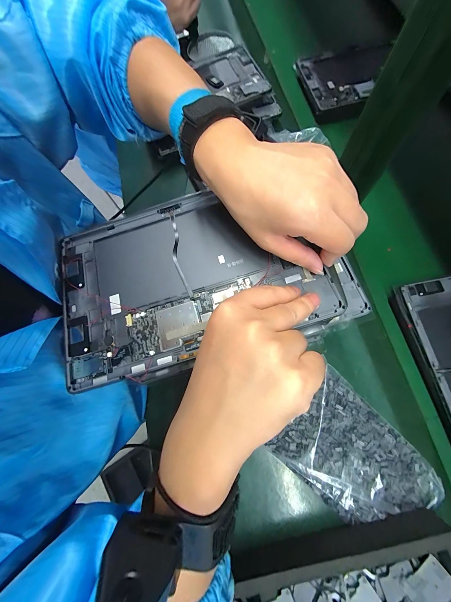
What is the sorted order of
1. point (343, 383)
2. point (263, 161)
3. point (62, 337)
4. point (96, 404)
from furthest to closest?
1. point (343, 383)
2. point (96, 404)
3. point (62, 337)
4. point (263, 161)

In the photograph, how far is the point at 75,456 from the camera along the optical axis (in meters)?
0.214

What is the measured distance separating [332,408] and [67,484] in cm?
31.2

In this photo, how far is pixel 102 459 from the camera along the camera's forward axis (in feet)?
0.773

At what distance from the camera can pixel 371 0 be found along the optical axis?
570 mm

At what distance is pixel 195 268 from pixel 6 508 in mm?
234

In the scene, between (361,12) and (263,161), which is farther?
(361,12)

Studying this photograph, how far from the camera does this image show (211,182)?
0.594ft

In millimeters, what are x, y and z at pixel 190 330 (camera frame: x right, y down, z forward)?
(-32, 26, 202)

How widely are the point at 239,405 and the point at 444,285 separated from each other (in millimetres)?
400

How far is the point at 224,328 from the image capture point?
12.8 centimetres

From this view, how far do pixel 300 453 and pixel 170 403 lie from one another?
20.4 cm

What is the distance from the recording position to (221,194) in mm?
177

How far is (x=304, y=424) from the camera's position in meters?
0.313

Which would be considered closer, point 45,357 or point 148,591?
point 148,591

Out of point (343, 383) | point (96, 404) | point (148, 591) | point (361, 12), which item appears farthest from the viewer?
point (361, 12)

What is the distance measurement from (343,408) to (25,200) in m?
0.415

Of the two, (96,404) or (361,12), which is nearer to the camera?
(96,404)

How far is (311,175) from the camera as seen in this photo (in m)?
0.147

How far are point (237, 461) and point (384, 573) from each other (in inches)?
11.83

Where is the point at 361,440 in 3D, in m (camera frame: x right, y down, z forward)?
(0.181, 0.185, 0.295)

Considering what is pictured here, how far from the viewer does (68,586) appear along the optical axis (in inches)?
6.20

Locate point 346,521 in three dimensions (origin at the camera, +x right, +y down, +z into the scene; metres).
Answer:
(0.154, 0.281, 0.283)
